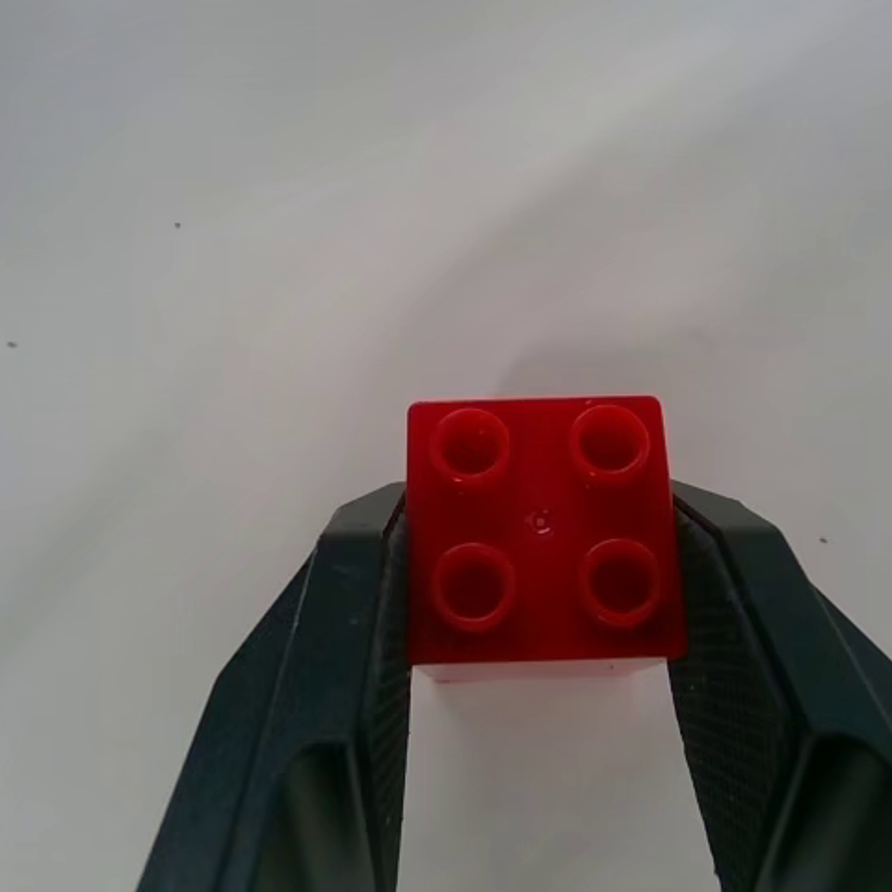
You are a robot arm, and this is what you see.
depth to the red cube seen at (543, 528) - 0.08 m
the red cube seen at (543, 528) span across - 0.03 m
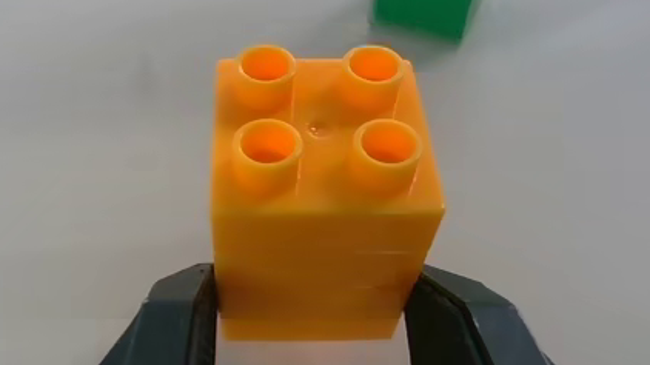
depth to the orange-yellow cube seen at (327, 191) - 0.09 m
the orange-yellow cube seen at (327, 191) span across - 0.03 m
